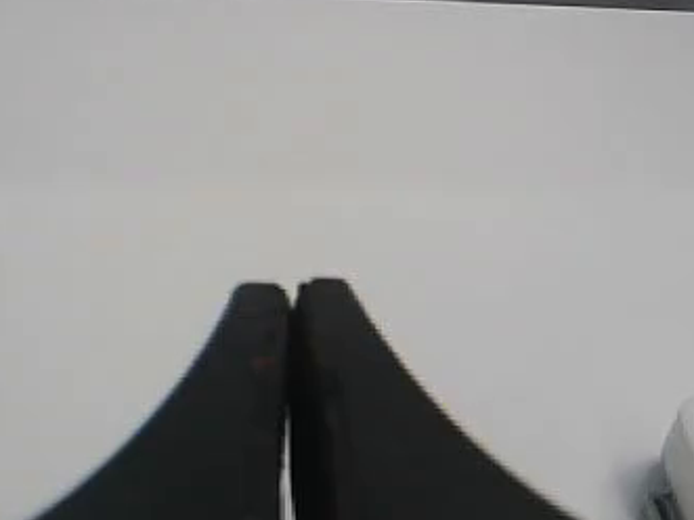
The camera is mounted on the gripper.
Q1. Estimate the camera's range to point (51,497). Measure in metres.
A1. The depth is 0.338 metres.

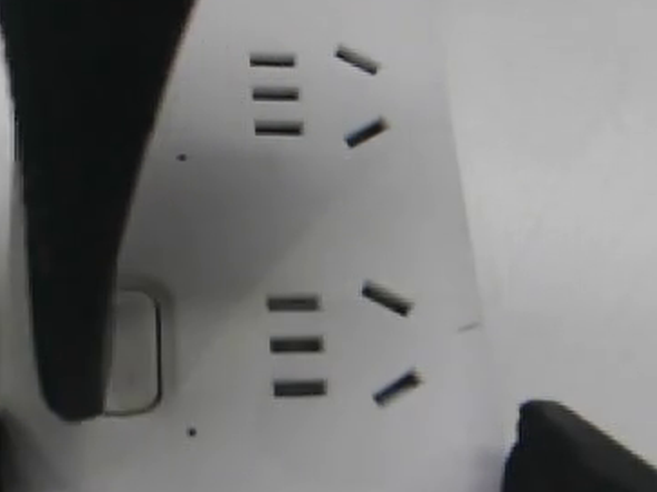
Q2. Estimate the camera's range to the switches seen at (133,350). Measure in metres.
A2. The depth is 0.122 metres.

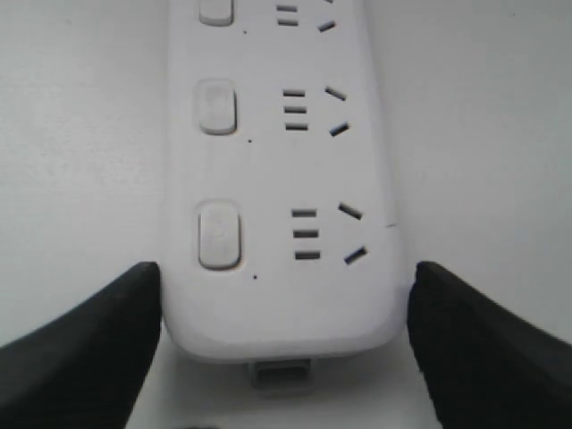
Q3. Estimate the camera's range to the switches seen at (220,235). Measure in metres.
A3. The depth is 0.124 metres.

